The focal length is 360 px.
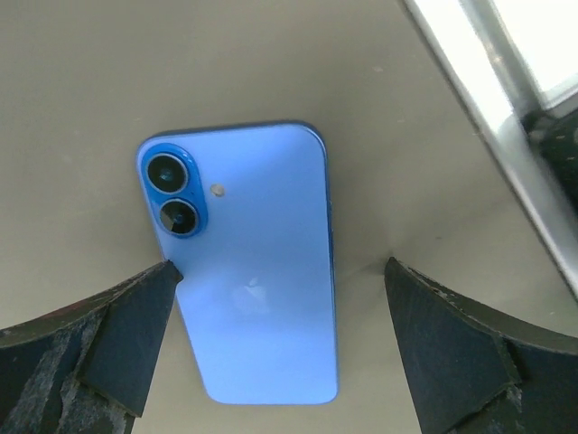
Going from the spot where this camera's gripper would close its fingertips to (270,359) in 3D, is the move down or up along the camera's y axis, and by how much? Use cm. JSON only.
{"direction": "down", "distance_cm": 4.9}

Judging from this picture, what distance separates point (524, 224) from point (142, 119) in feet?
0.50

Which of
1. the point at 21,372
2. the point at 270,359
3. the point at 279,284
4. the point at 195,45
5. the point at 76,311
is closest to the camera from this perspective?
the point at 21,372

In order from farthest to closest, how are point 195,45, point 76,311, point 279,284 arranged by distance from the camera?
1. point 279,284
2. point 195,45
3. point 76,311

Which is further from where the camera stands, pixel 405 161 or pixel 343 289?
pixel 343 289

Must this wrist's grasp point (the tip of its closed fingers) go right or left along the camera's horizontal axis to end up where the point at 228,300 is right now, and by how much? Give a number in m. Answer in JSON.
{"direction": "left", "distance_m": 0.024}

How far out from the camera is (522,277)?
14.9cm

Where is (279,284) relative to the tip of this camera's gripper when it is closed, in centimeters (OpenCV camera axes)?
(0.0, 0.8, 0.4)

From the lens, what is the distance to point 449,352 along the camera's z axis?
9.3 cm

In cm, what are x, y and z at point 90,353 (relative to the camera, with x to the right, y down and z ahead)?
(-4.8, 3.2, 8.4)

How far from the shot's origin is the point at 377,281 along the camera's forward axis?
155 millimetres

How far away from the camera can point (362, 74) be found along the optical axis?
11.8 centimetres

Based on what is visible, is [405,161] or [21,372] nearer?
[21,372]

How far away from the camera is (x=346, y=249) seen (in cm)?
14.9

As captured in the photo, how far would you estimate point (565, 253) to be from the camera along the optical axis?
14.2cm

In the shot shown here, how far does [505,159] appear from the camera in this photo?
12.7 cm

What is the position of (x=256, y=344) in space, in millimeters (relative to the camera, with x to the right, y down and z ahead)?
(-15, 60, 171)

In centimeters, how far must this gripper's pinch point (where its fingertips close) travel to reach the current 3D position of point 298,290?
1.4

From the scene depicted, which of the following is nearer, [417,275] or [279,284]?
[417,275]

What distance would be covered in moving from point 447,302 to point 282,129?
7.6 centimetres

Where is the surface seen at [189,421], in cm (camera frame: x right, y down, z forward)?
(-6.1, 12.3, 21.3)

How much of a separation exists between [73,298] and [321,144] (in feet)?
0.48

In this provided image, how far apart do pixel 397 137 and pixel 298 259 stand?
0.06 metres

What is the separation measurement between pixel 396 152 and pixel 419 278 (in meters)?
0.05

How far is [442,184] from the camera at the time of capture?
13.3cm

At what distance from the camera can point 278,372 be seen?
179mm

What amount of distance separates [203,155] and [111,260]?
0.242ft
